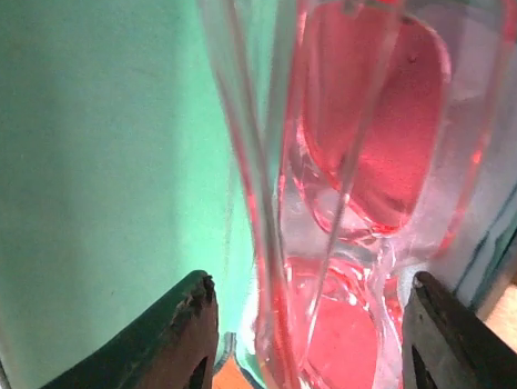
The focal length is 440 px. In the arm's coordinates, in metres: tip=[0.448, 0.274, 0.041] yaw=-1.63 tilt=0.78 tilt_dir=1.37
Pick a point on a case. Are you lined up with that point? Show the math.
Case: pixel (97, 191)
Going straight down, the gripper lands at: (364, 249)
Offset right in the image ≈ -0.039 m
Offset up in the image ≈ 0.021 m
Image right, in the arm's axes = (cos(yaw), sin(yaw)) = (cos(-1.63), sin(-1.63)) = (-0.059, -0.998)
Image up, in the arm's axes = (-sin(yaw), cos(yaw)) = (0.998, -0.059)
Move = offset right × image right + offset up × image up = -0.039 × (-0.059, -0.998) + 0.021 × (0.998, -0.059) = (0.023, 0.038) m
Target = tip + move = (0.448, 0.274) + (0.023, 0.038) = (0.471, 0.312) m
Length of the move = √(0.023² + 0.038²) = 0.044 m
Lined up (within 0.02 m)? 0.044 ≥ 0.02, so no
